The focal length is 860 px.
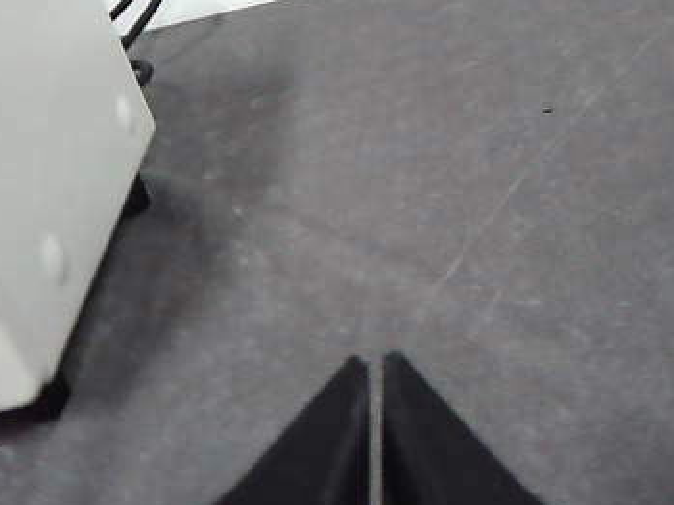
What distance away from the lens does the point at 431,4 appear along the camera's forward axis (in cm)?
60.1

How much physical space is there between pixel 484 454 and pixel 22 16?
31.0cm

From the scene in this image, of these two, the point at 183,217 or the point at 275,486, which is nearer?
the point at 275,486

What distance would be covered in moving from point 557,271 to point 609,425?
79 millimetres

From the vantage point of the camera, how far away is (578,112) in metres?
0.428

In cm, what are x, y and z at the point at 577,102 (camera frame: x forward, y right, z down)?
(43.6, 12.3, -7.7)

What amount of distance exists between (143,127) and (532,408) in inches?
10.37

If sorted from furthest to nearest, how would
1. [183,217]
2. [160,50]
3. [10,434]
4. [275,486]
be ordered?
1. [160,50]
2. [183,217]
3. [10,434]
4. [275,486]

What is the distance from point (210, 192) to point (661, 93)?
237 millimetres

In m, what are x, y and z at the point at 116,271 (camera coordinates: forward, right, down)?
(0.420, -0.105, 0.009)

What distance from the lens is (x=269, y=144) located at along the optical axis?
1.598 feet

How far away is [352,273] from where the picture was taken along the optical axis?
0.370 meters

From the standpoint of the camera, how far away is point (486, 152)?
420mm

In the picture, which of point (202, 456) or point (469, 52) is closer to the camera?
point (202, 456)

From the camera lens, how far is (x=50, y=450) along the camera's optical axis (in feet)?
1.082

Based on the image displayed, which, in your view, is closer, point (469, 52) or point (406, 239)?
point (406, 239)

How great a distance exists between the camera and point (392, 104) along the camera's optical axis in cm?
48.9

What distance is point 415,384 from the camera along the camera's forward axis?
0.112 m

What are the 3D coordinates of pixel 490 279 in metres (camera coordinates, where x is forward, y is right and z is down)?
(0.342, 0.061, 0.011)

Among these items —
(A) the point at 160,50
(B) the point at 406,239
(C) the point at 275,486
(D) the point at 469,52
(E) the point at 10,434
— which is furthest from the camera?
(A) the point at 160,50

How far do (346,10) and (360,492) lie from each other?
565mm

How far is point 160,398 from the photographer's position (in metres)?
0.337

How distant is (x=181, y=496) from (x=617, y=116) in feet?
0.874
